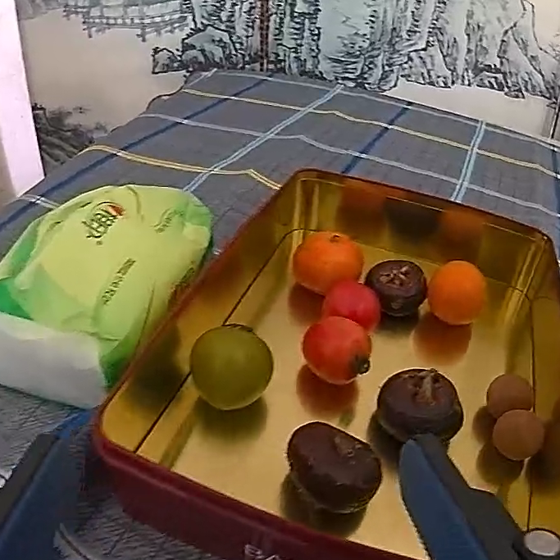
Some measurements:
Straight-line distance, the green fruit @ <229, 357> to the green plastic packet @ <92, 276>? Roughly is fine. Say it as you would aloud.

Seven centimetres.

How far does the camera sit from the green fruit? Roughly is fine. Say it as you would aloud.

Twenty-two centimetres.

How wide should I open the fingers to get around the green fruit? Roughly is fine. Say it as you would aloud.

Four centimetres.

Looking at this photo, what's the depth of the green plastic packet? Roughly is fine. Say it as you would aloud.

Twenty-two centimetres.

